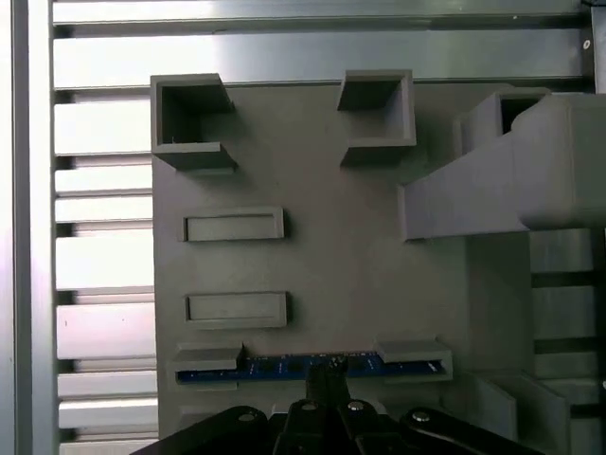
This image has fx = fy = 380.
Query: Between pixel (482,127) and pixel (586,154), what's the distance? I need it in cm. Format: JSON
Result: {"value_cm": 12.5}
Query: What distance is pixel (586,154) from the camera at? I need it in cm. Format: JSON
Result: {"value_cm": 7.7}
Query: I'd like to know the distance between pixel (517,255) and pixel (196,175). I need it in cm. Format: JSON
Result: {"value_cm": 19.1}
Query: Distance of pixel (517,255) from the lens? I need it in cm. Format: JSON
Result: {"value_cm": 21.7}
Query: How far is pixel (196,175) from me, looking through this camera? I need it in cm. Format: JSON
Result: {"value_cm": 21.3}
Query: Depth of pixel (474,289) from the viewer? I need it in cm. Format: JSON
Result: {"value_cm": 21.5}
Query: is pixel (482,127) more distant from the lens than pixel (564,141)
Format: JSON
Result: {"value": true}
